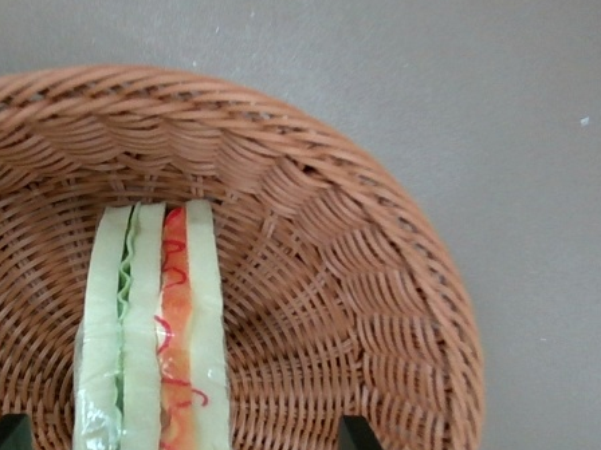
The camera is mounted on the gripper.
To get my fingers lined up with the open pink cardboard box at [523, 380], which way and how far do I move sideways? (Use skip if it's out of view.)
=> skip
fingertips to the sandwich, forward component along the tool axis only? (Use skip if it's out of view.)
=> 0.8 centimetres
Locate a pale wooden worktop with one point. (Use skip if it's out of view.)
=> skip
